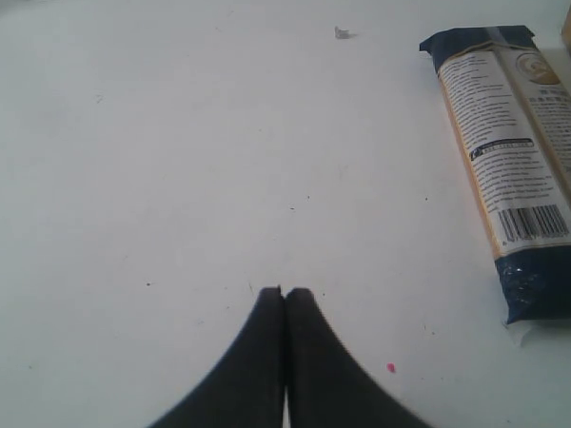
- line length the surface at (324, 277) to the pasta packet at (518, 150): 15.9 cm
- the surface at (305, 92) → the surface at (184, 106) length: 11.6 cm
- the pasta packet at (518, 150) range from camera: 32.2 cm
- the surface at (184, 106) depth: 44.2 cm
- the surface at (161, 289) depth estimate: 30.0 cm
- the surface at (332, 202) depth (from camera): 33.8 cm
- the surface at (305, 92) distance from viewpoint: 44.0 cm
